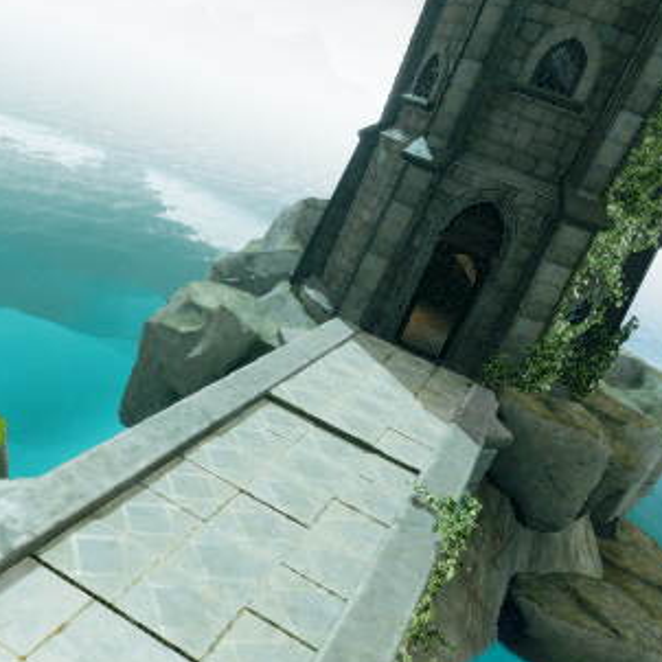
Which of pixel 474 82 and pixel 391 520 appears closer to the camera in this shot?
pixel 391 520

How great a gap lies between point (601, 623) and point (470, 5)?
1378 cm

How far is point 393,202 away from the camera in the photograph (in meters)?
17.2

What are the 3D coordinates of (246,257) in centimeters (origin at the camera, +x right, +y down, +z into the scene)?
(-283, -221, 2311)

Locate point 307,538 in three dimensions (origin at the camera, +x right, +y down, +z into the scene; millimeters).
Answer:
(-286, 2558, 8412)

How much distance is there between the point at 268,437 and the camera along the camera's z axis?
1064cm

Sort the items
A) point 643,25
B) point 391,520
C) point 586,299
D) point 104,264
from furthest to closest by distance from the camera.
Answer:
point 104,264 → point 586,299 → point 643,25 → point 391,520

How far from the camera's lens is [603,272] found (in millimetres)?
17481

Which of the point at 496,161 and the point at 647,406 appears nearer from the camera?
the point at 496,161

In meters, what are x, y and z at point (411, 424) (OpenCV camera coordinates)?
(1.36, 1.75, 12.96)

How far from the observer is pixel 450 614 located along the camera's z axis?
15.4 metres

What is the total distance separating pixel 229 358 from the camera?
16.0 m

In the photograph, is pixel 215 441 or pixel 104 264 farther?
pixel 104 264

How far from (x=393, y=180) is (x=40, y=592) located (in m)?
13.9

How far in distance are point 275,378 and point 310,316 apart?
6513 mm

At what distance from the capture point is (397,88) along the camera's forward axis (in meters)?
19.1

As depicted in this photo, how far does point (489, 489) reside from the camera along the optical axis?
16.7 m

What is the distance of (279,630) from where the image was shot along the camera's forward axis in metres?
6.68

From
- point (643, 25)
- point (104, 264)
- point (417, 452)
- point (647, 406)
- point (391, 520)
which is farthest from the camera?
point (104, 264)

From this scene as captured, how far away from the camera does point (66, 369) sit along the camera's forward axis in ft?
85.0

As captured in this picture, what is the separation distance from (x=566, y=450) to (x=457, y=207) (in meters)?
5.75

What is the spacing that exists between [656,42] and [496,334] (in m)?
5.93

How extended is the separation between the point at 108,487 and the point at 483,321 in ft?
37.8
